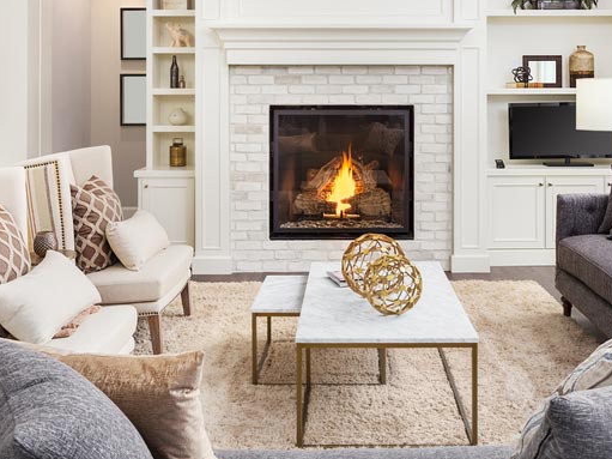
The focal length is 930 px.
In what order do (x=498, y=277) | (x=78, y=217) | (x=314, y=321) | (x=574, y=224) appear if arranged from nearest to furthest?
(x=314, y=321) → (x=78, y=217) → (x=574, y=224) → (x=498, y=277)

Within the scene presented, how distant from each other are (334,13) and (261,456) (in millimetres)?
5091

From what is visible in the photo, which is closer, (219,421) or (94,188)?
(219,421)

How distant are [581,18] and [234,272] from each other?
3297mm

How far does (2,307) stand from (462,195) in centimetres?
428

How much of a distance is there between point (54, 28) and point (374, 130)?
99.3 inches

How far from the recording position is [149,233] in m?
4.65

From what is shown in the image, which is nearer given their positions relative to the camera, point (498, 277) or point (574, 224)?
point (574, 224)

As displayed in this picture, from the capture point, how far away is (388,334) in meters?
3.12

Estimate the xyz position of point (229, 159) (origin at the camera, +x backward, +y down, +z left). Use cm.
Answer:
(-669, -50, 54)

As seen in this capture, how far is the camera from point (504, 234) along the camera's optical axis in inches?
270

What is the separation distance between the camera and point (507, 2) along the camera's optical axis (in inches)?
282

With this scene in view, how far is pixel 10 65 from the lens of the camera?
6464 mm

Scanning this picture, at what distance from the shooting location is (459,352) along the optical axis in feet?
13.9

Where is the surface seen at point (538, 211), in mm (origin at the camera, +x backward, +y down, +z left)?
(-6836, -133, -1717)

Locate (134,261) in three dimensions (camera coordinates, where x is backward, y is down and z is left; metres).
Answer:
(-4.36, 0.15, 0.79)

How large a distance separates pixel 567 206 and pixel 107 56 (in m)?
4.75

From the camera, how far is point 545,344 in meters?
4.43

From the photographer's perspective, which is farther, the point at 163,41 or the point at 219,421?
the point at 163,41

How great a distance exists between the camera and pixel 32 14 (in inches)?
258

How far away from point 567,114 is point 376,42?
1.61 meters

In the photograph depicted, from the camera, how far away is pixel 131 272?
430 cm

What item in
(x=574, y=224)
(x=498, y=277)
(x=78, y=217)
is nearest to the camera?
(x=78, y=217)
